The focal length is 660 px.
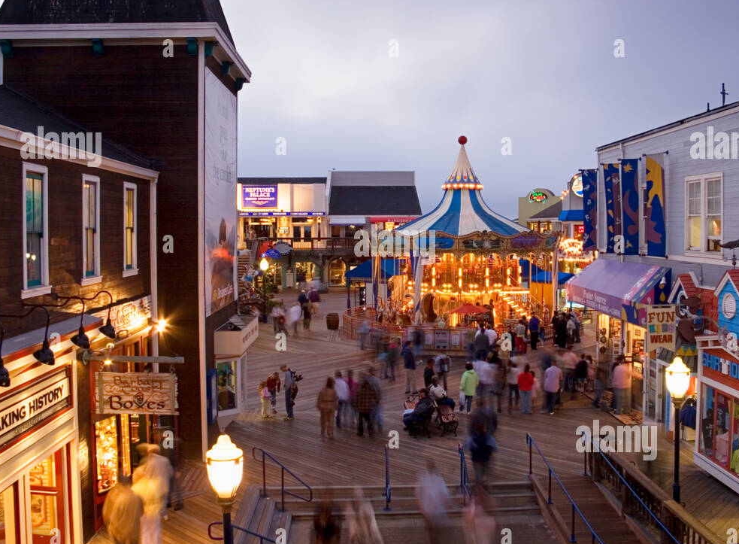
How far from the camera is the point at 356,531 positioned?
7865 millimetres

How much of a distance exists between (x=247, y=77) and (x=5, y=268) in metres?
9.76

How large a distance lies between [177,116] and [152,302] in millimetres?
3691

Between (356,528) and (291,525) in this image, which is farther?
(291,525)

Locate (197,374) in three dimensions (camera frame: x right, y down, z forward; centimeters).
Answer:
(-349, 208, 1350)

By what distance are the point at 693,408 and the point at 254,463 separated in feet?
29.3

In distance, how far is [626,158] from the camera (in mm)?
16562

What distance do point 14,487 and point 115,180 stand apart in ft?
17.8

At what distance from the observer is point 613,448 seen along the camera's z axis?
42.2 ft

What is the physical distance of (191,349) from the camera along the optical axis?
13.5 metres

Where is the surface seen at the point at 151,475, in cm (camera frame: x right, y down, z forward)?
(-286, 268, 874)

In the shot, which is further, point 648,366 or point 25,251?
point 648,366

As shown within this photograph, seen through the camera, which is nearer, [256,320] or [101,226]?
[101,226]

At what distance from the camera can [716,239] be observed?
12.5 meters

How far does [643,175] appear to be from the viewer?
15.0 m

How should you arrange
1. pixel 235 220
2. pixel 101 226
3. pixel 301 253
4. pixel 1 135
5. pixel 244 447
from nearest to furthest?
pixel 1 135, pixel 101 226, pixel 244 447, pixel 235 220, pixel 301 253

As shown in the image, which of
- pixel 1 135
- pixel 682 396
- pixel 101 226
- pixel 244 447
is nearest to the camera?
pixel 1 135

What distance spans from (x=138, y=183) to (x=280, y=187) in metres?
37.1

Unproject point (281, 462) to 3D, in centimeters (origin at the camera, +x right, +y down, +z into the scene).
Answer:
(-172, 374, 1298)

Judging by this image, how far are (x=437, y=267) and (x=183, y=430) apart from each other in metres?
16.0

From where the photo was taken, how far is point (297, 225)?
165 feet

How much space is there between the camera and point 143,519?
8541 millimetres

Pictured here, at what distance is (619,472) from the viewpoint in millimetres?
10608
